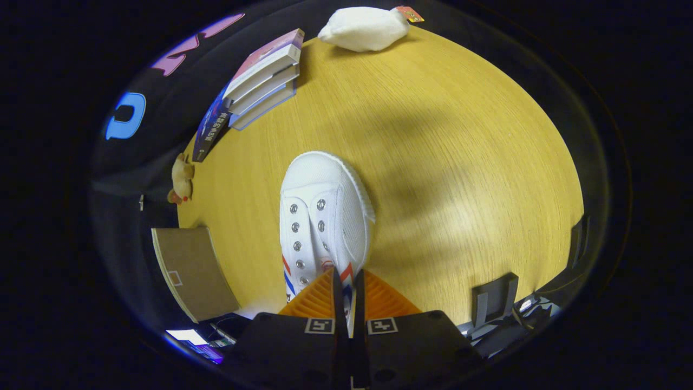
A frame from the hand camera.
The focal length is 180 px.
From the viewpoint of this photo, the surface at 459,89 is 15.2 cm away.
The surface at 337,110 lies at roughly 22.0 cm from the camera.
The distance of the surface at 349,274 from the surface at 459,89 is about 27.6 cm.
